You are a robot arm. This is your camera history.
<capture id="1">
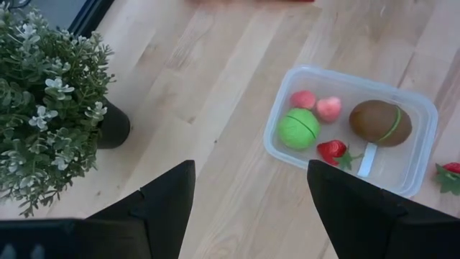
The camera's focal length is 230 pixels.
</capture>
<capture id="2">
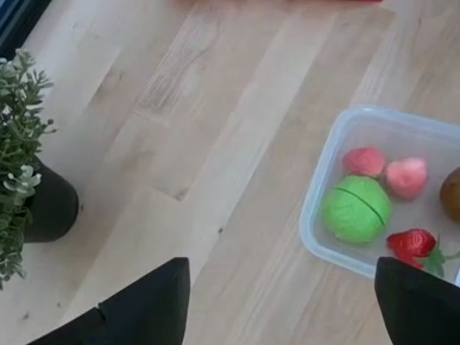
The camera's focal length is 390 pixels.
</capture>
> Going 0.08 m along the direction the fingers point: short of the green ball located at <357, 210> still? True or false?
true
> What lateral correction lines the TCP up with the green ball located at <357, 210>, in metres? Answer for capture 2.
0.069 to the right
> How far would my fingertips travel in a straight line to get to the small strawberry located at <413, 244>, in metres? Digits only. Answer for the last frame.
0.207
